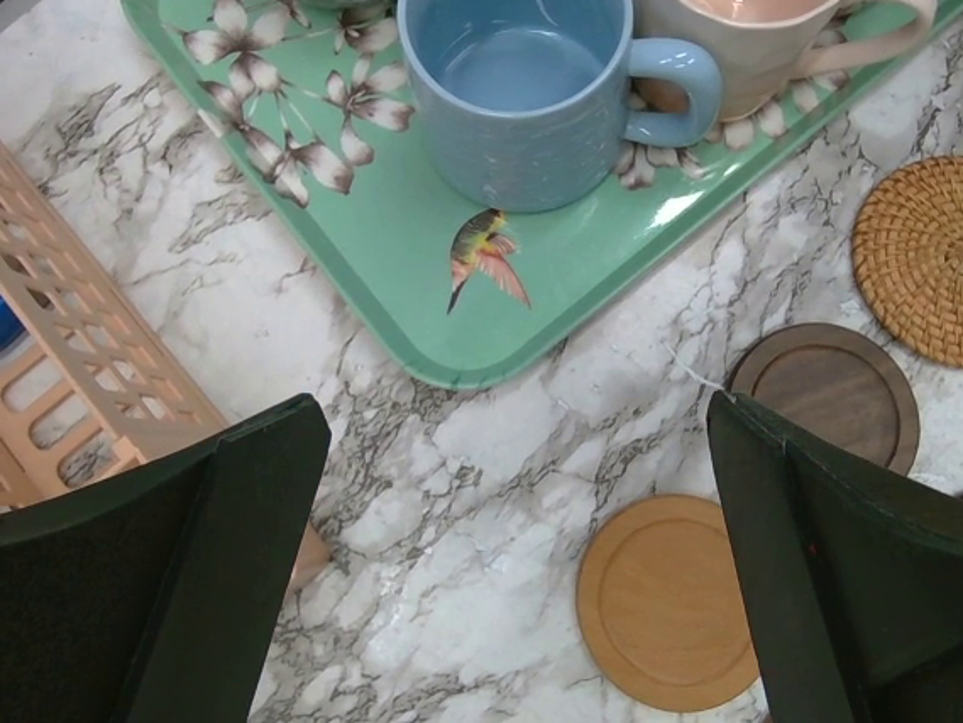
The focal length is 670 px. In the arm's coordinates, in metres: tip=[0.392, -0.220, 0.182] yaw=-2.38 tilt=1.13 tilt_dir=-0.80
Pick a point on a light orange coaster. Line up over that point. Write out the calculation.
Light orange coaster: at (664, 625)
Spot straight below the gripper: (539, 454)
Error right in the image ≈ 0.054 m
Error up in the image ≈ -0.074 m
Image right, in the arm's axes = (cos(yaw), sin(yaw)) = (cos(-2.38), sin(-2.38)) = (-0.724, -0.690)
Image up, in the arm's axes = (-sin(yaw), cos(yaw)) = (0.690, -0.724)
Move = error right · image right + error up · image up = 0.054 · (-0.724, -0.690) + (-0.074) · (0.690, -0.724) = (-0.090, 0.016) m
Target = tip + move = (0.392, -0.220) + (-0.090, 0.016) = (0.302, -0.204) m
Length of the move = √((-0.090)² + 0.016²) = 0.091 m
Lined up already (within 0.02 m)? 0.091 ≥ 0.02, so no
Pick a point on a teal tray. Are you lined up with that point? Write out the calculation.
Teal tray: at (302, 92)
Spot straight below the gripper: (539, 454)
Error right in the image ≈ -0.122 m
Error up in the image ≈ 0.184 m
Image right, in the arm's axes = (cos(yaw), sin(yaw)) = (cos(-2.38), sin(-2.38)) = (-0.724, -0.690)
Image up, in the arm's axes = (-sin(yaw), cos(yaw)) = (0.690, -0.724)
Move = error right · image right + error up · image up = -0.122 · (-0.724, -0.690) + 0.184 · (0.690, -0.724) = (0.215, -0.049) m
Target = tip + move = (0.392, -0.220) + (0.215, -0.049) = (0.607, -0.269) m
Length of the move = √(0.215² + (-0.049)²) = 0.221 m
Lined up (within 0.02 m)? 0.221 ≥ 0.02, so no
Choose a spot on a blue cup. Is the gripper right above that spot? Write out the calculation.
Blue cup: at (525, 58)
Spot straight below the gripper: (539, 454)
Error right in the image ≈ -0.006 m
Error up in the image ≈ 0.192 m
Image right, in the arm's axes = (cos(yaw), sin(yaw)) = (cos(-2.38), sin(-2.38)) = (-0.724, -0.690)
Image up, in the arm's axes = (-sin(yaw), cos(yaw)) = (0.690, -0.724)
Move = error right · image right + error up · image up = -0.006 · (-0.724, -0.690) + 0.192 · (0.690, -0.724) = (0.137, -0.135) m
Target = tip + move = (0.392, -0.220) + (0.137, -0.135) = (0.529, -0.355) m
Length of the move = √(0.137² + (-0.135)²) = 0.192 m
Lined up (within 0.02 m)? 0.192 ≥ 0.02, so no
